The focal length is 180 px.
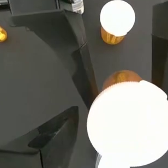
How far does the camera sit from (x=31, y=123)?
29.2cm

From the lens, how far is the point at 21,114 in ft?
0.962

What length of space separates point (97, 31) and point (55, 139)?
0.812 feet

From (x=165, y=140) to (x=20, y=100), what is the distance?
0.251 meters

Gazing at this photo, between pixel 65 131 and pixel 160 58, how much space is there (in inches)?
2.78

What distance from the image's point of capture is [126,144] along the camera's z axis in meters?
0.091

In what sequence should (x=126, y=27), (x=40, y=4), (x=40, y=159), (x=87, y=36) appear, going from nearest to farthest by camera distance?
(x=40, y=159), (x=40, y=4), (x=126, y=27), (x=87, y=36)

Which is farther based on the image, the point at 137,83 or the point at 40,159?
the point at 137,83

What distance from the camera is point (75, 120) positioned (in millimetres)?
98

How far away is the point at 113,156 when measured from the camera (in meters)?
0.093

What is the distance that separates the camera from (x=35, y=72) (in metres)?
0.295

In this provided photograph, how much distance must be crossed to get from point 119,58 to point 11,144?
0.811 ft

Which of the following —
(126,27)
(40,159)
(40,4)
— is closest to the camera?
(40,159)

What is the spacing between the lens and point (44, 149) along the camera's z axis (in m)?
0.062

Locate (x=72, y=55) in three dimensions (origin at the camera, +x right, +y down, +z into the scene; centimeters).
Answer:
(-0.6, -1.6, 9.9)

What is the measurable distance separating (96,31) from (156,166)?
0.797 feet

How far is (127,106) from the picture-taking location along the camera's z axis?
0.087 m

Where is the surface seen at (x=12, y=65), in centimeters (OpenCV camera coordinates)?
(-11.3, -2.9, 29.7)

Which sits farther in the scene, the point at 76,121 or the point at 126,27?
the point at 126,27

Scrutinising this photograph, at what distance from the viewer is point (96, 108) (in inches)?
3.53

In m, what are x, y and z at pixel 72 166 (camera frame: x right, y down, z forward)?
(-0.017, 0.131, 0.285)

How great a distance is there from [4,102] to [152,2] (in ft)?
0.968

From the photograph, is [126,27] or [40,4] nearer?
[40,4]
